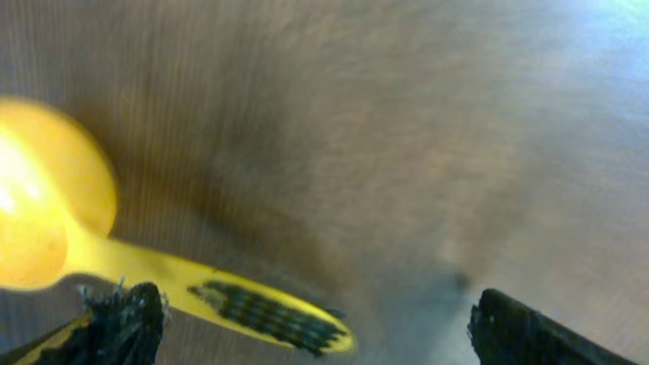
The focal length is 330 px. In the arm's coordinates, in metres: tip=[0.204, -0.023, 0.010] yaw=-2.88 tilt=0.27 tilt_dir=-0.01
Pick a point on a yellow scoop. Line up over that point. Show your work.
Yellow scoop: pixel (64, 226)
Where the gripper would land: (337, 259)
Error right in the picture ≈ -0.103 m
Error up in the picture ≈ 0.007 m
Picture right, in the arm's axes = (cos(yaw), sin(yaw)) = (cos(-2.88), sin(-2.88)) = (-0.966, -0.259)
Picture up, in the arm's axes = (-sin(yaw), cos(yaw)) = (0.259, -0.966)
Move = error right · picture right + error up · picture up = -0.103 · (-0.966, -0.259) + 0.007 · (0.259, -0.966) = (0.101, 0.020) m
Goal = tip + move = (0.204, -0.023) + (0.101, 0.020) = (0.305, -0.003) m
Distance to move = √(0.101² + 0.020²) = 0.103 m
Lined up to begin with (within 0.02 m)? 0.103 ≥ 0.02, so no
